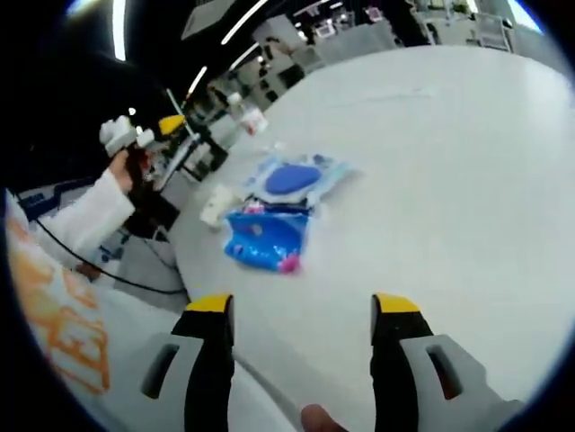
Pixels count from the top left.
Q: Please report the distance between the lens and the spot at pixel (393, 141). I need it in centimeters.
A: Approximately 25.3 centimeters
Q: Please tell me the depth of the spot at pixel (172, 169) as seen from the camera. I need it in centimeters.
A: Approximately 60.3 centimeters
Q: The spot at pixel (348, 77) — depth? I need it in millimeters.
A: Approximately 549 millimeters
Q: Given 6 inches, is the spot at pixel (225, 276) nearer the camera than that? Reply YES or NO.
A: NO
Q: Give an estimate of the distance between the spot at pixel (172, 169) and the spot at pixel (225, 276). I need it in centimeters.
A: Approximately 54.5 centimeters
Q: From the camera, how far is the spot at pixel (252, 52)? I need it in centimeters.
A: Approximately 288.9 centimeters
